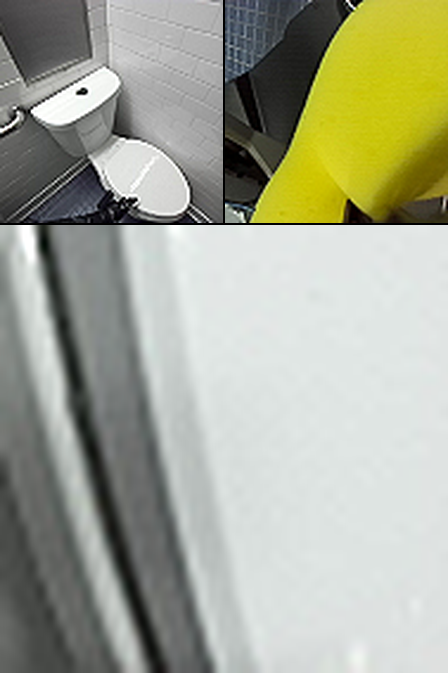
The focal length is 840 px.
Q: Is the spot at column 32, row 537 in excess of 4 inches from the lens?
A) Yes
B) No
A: A)
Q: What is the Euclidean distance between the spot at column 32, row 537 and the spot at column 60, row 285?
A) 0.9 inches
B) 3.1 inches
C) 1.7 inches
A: C)
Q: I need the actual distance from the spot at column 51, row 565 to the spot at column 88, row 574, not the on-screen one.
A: 0.3 inches
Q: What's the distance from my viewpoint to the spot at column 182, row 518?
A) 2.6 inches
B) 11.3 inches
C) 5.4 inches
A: C)
